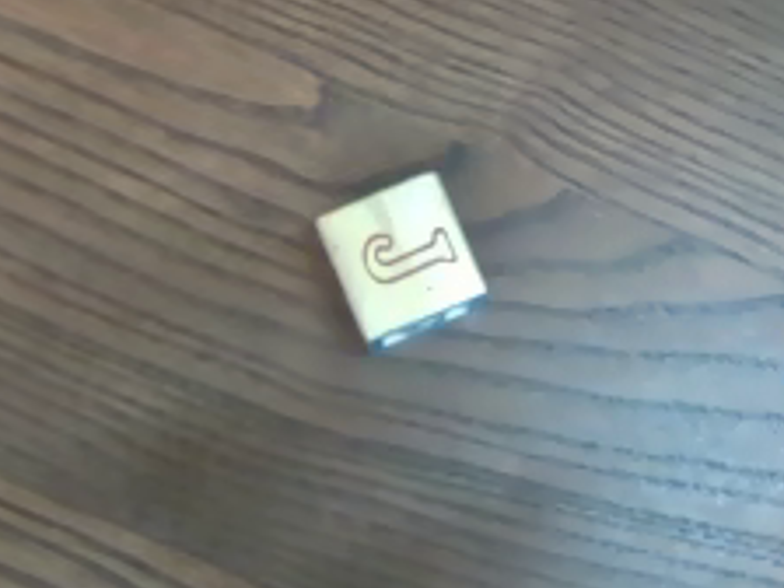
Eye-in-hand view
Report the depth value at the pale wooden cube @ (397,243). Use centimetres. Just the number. 25.6
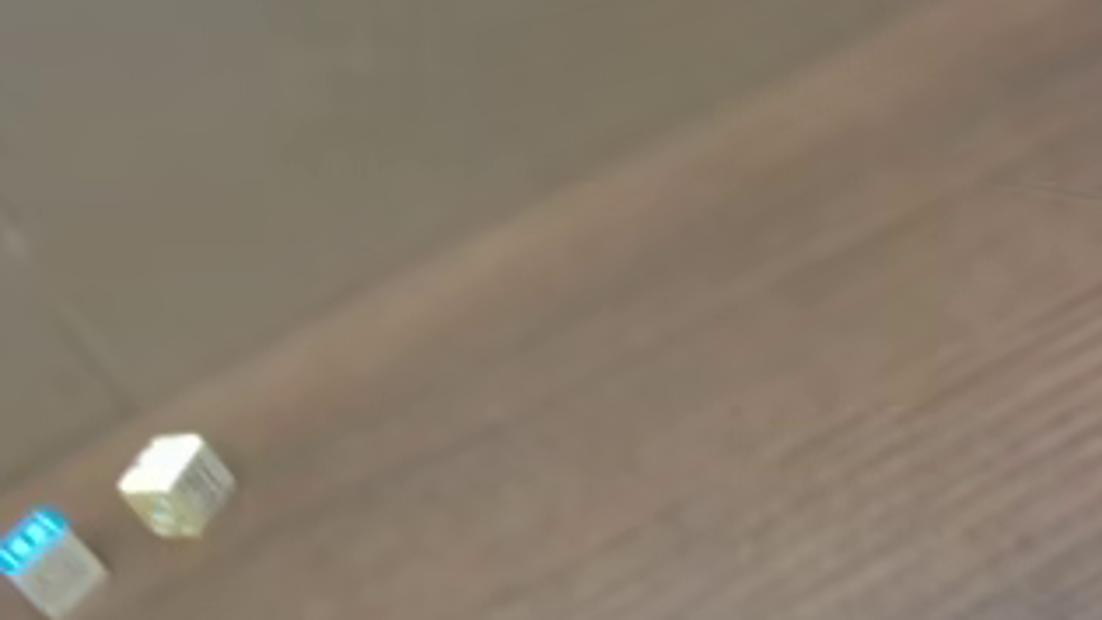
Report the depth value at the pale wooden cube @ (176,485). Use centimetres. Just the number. 46.5
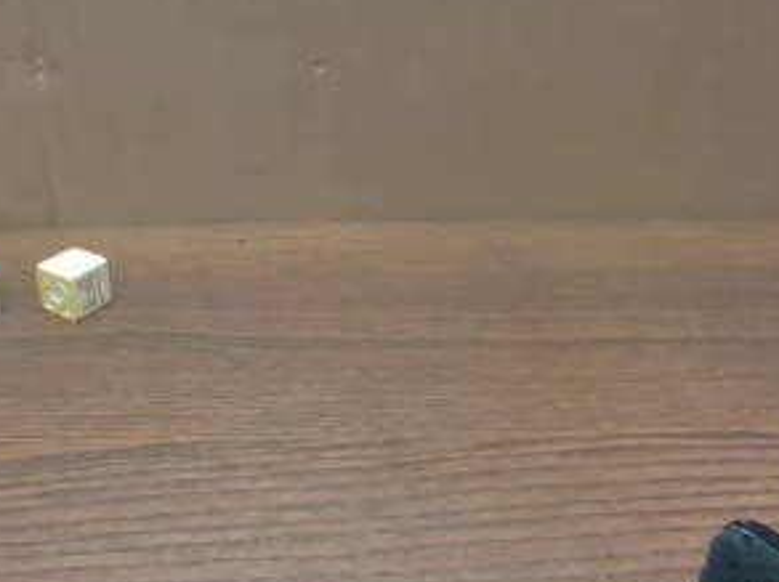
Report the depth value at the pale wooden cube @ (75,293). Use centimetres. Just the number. 50.5
